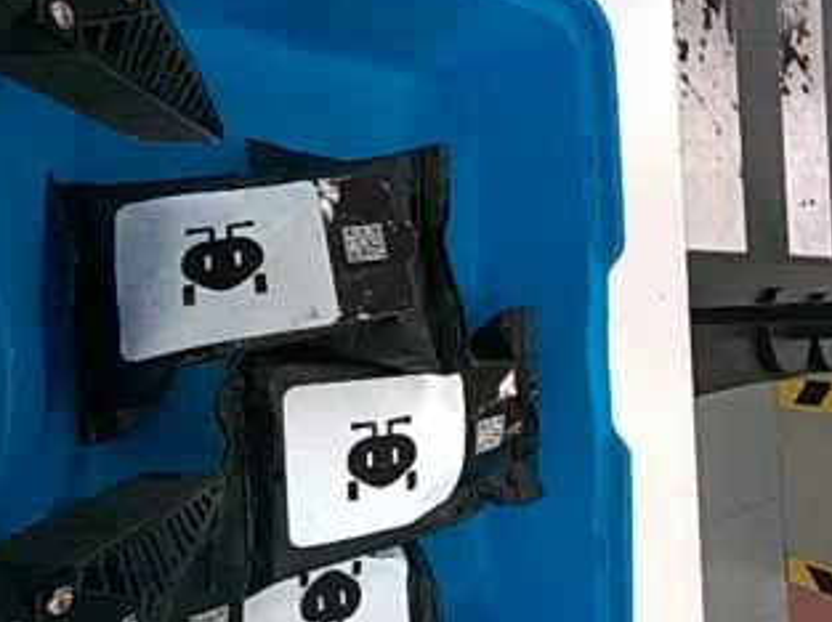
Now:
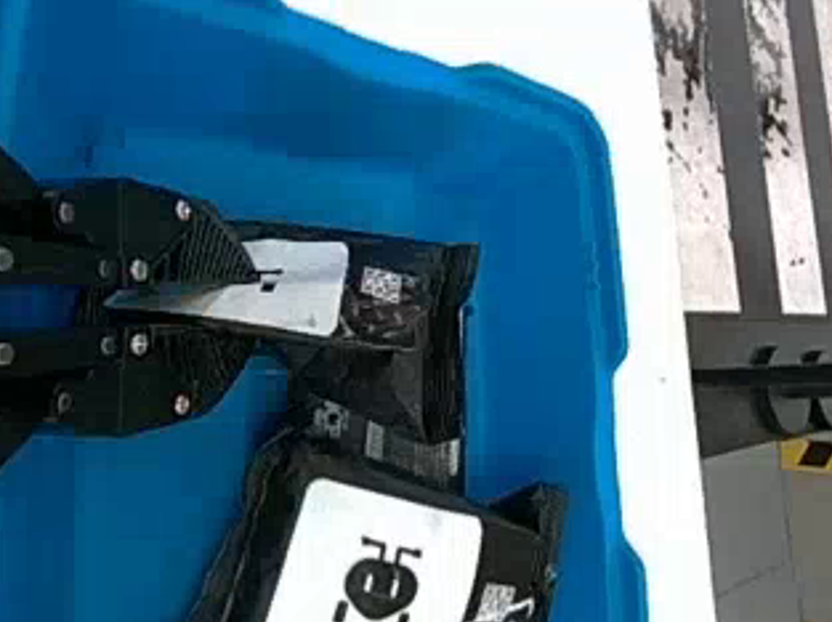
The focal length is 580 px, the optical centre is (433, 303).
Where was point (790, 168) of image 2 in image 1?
[809, 106]
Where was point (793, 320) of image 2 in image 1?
[799, 261]
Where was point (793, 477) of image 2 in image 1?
[788, 415]
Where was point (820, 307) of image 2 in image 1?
[827, 249]
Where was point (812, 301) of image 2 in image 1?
[820, 243]
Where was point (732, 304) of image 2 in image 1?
[738, 244]
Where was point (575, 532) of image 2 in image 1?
[565, 422]
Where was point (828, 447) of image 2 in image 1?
[824, 387]
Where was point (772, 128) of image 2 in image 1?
[792, 63]
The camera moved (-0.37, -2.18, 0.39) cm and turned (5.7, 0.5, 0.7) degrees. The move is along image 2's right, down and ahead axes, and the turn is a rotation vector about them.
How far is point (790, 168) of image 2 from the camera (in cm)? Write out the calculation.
Same point in image 1: (809, 106)
Lens distortion: small
With the camera's turn undone = (809, 106) rotated by (-5.7, -0.5, -0.7) degrees = (789, 165)
Parallax in y = 165 − 168 = -3 px, too small to triangulate
Estimated depth ≈ 236.5 cm
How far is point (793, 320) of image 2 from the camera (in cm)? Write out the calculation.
Same point in image 1: (799, 261)
Lens distortion: small
With the camera's turn undone = (799, 261) rotated by (-5.7, -0.5, -0.7) degrees = (791, 314)
Parallax in y = 314 − 320 = -6 px, too small to triangulate
Estimated depth ≈ 219.9 cm
